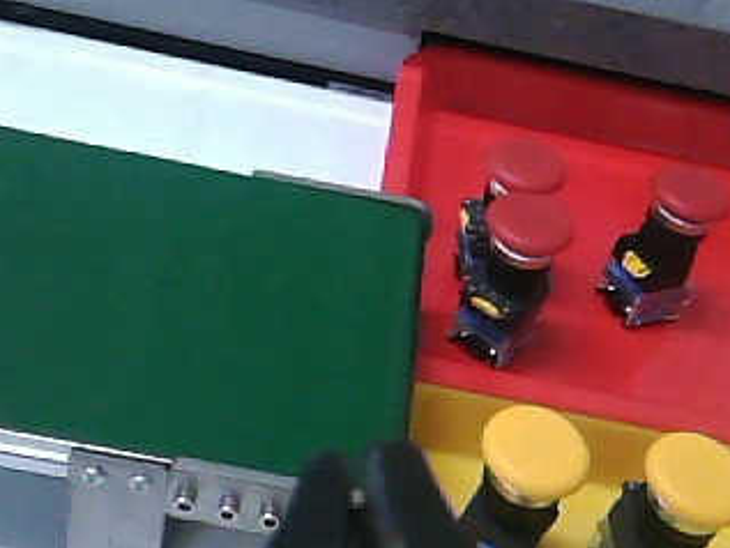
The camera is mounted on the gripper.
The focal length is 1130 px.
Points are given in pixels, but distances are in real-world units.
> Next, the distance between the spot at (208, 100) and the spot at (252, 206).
Approx. 18.7 cm
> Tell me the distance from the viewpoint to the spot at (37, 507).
Approx. 43.0 cm
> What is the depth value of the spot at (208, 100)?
Approx. 63.5 cm
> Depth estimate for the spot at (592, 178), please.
Approx. 63.5 cm
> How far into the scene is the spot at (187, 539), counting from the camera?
Approx. 42.8 cm
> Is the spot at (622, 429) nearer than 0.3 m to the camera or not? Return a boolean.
False
